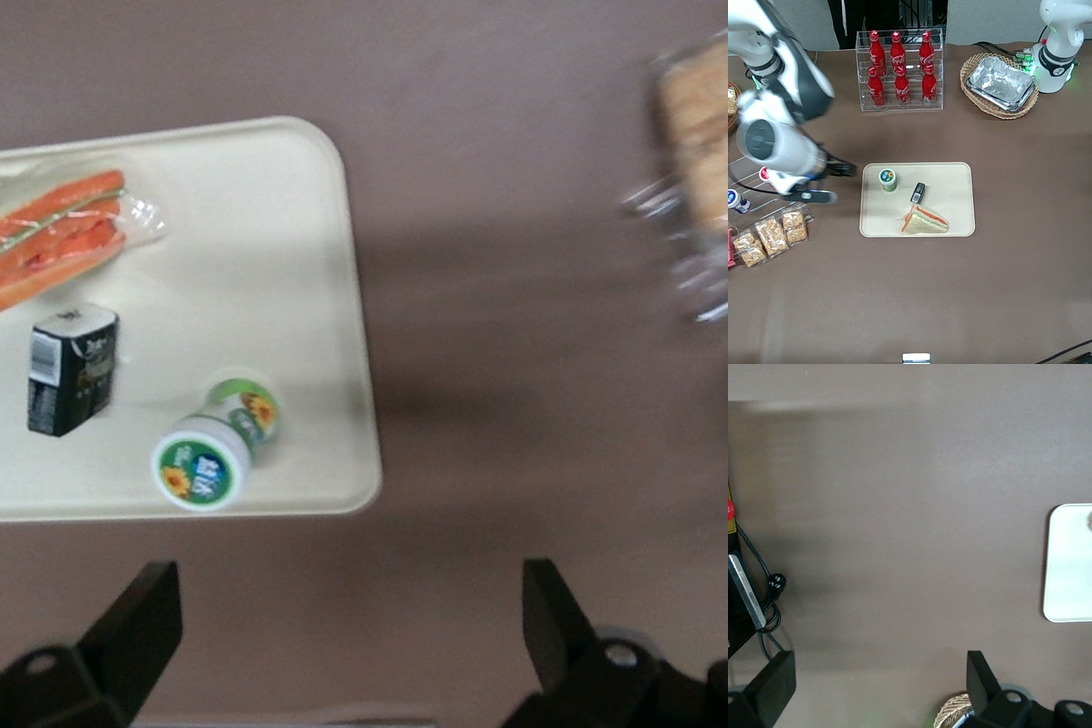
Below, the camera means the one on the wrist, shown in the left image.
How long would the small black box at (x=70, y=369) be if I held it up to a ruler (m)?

0.080 m

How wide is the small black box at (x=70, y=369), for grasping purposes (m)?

0.055 m

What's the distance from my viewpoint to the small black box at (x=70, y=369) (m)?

0.354 m

